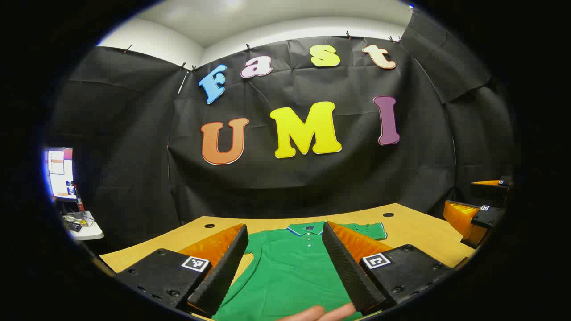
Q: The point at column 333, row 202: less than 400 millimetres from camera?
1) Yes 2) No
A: 2)
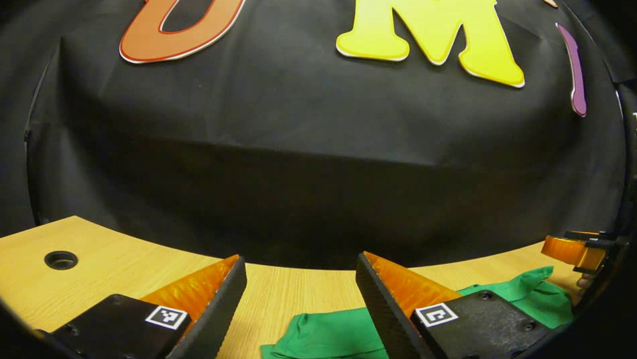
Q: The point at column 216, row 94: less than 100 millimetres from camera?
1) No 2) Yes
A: 1)
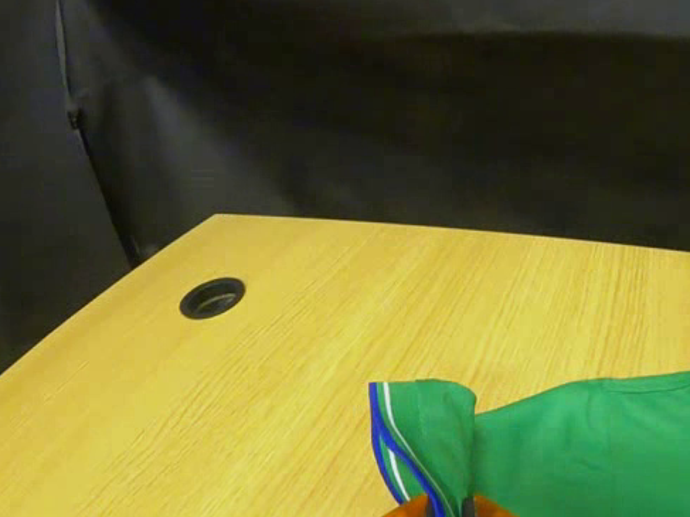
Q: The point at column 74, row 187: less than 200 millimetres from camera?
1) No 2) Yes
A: 1)
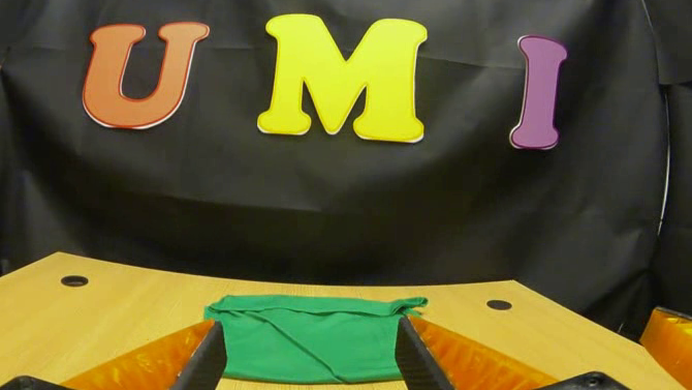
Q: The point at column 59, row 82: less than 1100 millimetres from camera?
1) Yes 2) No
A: 1)
